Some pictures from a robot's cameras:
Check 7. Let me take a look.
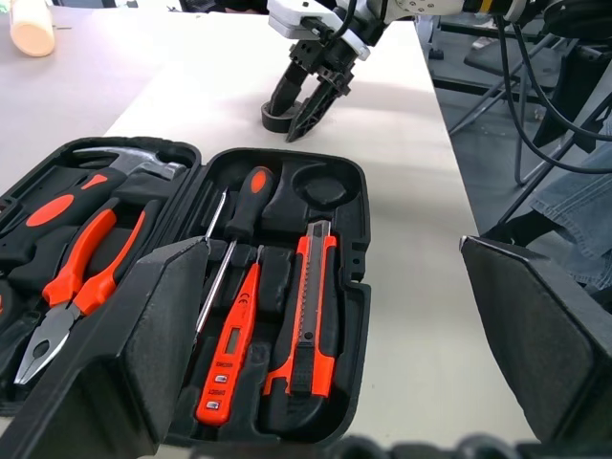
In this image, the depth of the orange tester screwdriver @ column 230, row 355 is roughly 21.4 centimetres.
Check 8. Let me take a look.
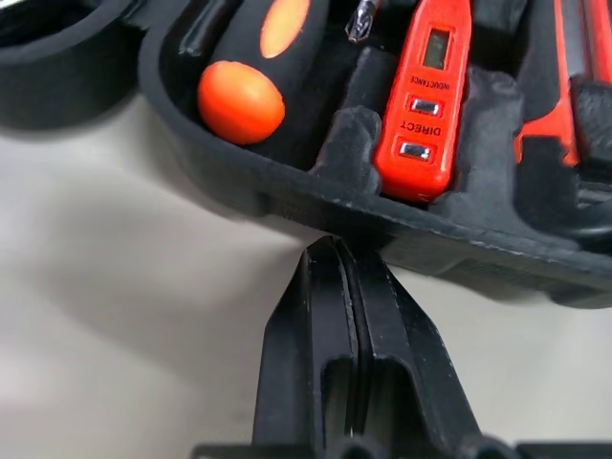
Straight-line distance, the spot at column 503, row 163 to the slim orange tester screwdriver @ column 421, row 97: 2.7 centimetres.
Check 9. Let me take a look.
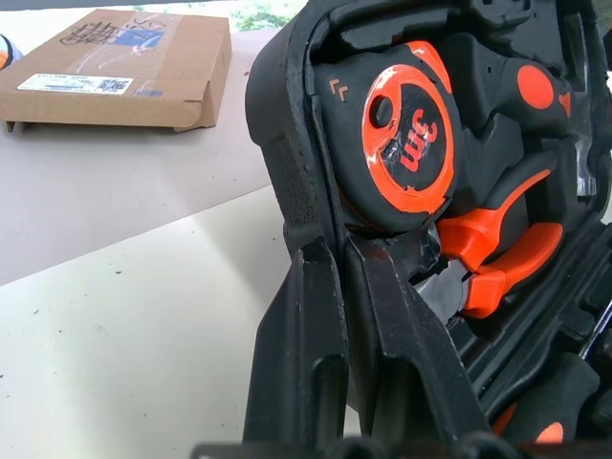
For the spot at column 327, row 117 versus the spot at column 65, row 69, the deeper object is the spot at column 65, row 69.
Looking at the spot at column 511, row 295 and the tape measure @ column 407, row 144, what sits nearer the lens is the tape measure @ column 407, row 144.
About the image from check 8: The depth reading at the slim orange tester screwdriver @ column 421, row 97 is 9.9 centimetres.
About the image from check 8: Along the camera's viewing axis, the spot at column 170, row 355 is 8.9 centimetres out.
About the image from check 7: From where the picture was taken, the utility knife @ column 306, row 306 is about 23.6 centimetres away.
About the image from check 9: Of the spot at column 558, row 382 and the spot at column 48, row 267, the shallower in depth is the spot at column 558, row 382.
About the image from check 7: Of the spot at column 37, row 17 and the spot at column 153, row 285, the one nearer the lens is the spot at column 153, row 285.
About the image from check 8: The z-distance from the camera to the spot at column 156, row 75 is 8.0 centimetres.
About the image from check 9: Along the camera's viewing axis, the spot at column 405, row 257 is 11.2 centimetres out.
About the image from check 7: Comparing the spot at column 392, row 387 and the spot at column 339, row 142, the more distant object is the spot at column 339, row 142.
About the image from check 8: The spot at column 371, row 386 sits 6.1 centimetres from the camera.
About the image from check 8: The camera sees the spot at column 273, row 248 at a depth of 10.2 centimetres.
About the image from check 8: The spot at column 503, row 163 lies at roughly 9.6 centimetres from the camera.
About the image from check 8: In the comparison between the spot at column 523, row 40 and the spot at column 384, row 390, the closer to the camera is the spot at column 384, row 390.
